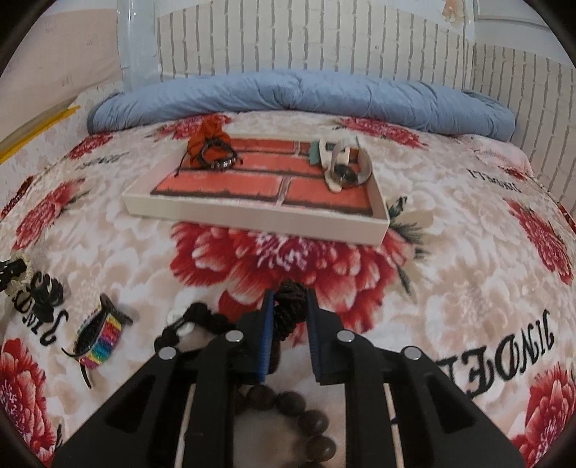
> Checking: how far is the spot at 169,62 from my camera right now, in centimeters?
The depth is 82.2 centimeters.
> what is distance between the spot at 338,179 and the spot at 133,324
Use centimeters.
Straight line: 30.4 centimeters.
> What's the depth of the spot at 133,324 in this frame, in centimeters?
It's about 15.0 centimeters away.
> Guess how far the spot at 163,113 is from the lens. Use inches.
Roughly 25.7 inches.
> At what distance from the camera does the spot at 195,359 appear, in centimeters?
It's roughly 6.6 centimeters from the lens.
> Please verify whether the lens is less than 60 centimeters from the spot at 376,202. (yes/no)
Yes.
